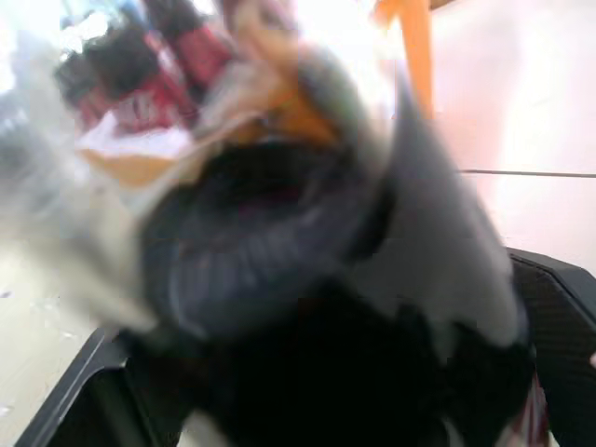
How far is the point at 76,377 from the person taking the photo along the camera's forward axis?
0.059m

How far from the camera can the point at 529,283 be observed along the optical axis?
0.071 m

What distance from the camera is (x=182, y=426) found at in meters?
0.075

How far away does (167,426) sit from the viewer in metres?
0.071

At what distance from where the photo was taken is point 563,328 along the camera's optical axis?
6.3 centimetres

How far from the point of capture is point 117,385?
6.2 cm

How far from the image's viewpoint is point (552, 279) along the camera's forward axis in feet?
0.214

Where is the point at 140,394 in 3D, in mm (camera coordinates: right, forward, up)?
(-28, 65, -31)

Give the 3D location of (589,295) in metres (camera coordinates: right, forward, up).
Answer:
(0.050, 0.061, -0.012)

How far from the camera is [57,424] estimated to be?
55 mm

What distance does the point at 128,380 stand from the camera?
0.063 m
